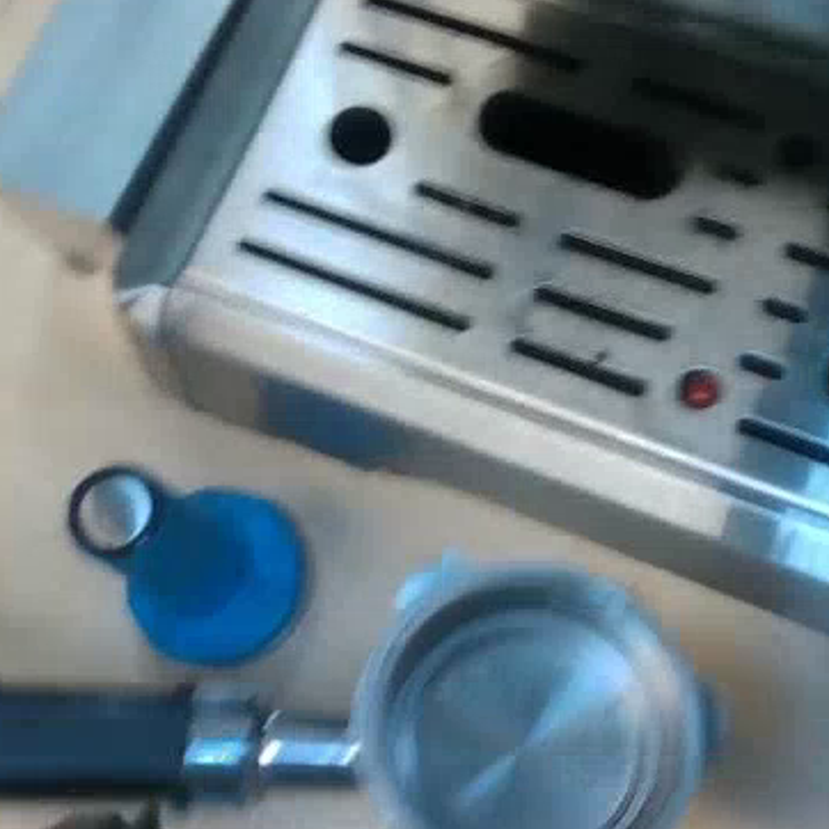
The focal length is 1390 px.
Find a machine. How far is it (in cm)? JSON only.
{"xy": [772, 379], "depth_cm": 33.9}
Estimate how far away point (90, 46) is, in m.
0.397
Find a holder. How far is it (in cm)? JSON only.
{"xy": [534, 731], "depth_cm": 27.8}
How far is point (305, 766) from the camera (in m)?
0.356
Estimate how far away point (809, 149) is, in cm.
35.4
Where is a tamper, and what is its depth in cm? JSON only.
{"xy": [209, 559], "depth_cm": 36.3}
